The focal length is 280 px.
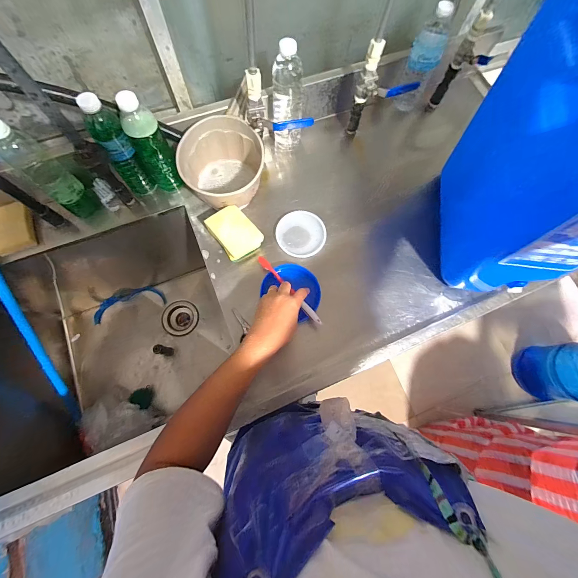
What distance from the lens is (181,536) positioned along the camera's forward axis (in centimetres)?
23.2

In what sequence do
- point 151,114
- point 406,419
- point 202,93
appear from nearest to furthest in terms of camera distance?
point 151,114 → point 202,93 → point 406,419

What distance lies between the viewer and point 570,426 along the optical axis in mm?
1115

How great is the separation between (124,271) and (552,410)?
1.992 m

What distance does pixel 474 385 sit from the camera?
147.5cm

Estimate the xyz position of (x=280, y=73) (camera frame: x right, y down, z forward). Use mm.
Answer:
(-18, -423, 540)

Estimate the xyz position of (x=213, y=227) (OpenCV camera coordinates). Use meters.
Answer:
(-0.153, -0.125, 0.559)

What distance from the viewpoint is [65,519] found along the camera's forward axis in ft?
2.956

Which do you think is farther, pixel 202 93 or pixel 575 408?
pixel 575 408

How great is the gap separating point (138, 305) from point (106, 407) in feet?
1.029

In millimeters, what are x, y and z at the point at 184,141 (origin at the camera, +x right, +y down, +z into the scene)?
(-209, -297, 552)

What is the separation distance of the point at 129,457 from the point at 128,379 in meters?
0.408

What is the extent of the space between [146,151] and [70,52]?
0.221 meters

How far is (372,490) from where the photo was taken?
24.5 cm

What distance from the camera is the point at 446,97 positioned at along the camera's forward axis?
2.344 feet

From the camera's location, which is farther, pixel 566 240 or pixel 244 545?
pixel 566 240

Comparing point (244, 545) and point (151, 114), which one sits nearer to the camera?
point (244, 545)

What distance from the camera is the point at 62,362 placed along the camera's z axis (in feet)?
2.768

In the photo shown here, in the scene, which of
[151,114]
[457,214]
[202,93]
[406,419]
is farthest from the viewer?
[406,419]

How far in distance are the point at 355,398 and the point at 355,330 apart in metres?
0.961

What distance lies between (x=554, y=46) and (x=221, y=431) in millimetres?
659

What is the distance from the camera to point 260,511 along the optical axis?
239 mm

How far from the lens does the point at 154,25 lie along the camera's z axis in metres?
0.490
